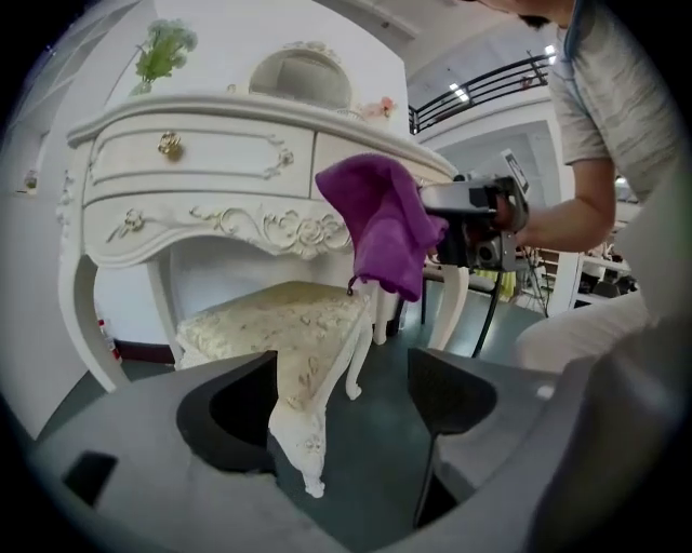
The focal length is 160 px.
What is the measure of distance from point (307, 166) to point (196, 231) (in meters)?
0.185

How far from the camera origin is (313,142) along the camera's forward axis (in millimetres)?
215

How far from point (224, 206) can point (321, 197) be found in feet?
0.468

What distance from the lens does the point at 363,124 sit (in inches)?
8.63

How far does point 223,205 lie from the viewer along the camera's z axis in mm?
176

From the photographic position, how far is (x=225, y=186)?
0.173 m

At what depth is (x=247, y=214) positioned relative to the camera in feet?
0.637

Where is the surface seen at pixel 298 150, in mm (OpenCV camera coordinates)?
(-72, -189, 209)

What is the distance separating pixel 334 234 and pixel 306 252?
54 mm

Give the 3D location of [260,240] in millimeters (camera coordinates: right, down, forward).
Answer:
(-120, -47, 210)

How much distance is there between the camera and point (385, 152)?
0.267 meters

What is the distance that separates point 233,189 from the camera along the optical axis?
18.0 cm

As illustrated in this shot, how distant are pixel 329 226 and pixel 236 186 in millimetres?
148

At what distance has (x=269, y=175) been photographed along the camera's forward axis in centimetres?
19.9

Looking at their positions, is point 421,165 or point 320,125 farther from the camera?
point 421,165

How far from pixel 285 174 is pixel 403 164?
0.226 metres

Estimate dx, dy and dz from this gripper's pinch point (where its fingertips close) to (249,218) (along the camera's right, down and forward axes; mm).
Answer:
(-140, -129, 87)

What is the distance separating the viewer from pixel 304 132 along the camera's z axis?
0.672ft

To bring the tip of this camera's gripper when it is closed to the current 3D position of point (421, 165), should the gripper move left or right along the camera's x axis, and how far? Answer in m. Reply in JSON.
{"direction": "right", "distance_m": 0.149}

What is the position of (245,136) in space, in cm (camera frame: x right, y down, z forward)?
(-14.1, -19.4, 16.7)

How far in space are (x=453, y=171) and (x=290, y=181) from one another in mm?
374

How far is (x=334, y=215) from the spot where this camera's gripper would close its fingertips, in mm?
206

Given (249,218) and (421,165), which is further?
(421,165)
